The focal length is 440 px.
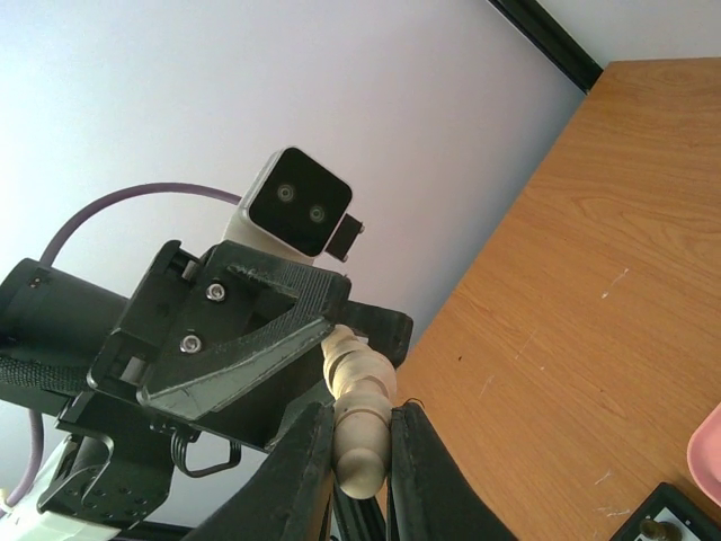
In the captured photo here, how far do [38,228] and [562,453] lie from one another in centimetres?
67.3

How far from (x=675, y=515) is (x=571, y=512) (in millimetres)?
97

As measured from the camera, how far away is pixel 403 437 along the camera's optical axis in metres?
0.073

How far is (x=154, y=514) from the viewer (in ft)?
2.576

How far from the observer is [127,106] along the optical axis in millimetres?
536

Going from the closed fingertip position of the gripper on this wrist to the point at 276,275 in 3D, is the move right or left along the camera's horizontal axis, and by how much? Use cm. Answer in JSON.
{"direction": "left", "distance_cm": 2.9}

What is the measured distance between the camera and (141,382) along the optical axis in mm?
162

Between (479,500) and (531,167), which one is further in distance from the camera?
(531,167)

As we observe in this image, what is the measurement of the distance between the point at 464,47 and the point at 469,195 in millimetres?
217

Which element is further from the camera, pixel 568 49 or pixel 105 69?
pixel 568 49

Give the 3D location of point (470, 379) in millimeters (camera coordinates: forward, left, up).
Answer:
(589, -146, -146)

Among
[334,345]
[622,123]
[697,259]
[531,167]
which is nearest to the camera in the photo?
[334,345]

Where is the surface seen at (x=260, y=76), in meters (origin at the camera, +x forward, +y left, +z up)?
(0.563, 0.129, 0.248)

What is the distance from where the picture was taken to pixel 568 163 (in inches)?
23.68

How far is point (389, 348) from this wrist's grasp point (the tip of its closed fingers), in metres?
0.045

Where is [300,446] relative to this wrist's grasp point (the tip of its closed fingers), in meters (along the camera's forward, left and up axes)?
(-0.026, 0.011, 0.006)

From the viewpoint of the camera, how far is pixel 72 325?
21.0 centimetres

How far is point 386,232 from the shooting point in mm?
698

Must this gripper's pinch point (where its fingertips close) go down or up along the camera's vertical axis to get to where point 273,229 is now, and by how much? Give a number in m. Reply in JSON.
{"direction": "up", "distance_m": 0.052}

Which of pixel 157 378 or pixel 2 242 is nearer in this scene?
pixel 157 378

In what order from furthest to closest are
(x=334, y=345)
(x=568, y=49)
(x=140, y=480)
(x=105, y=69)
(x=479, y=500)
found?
(x=568, y=49) → (x=105, y=69) → (x=140, y=480) → (x=334, y=345) → (x=479, y=500)

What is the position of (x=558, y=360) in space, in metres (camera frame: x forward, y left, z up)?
(0.492, -0.221, -0.101)

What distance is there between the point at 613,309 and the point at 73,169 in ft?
2.144

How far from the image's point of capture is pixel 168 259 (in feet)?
0.594

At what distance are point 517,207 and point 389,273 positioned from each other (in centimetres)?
22.3

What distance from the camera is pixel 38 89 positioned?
50.6cm

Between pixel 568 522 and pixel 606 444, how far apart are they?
0.082m
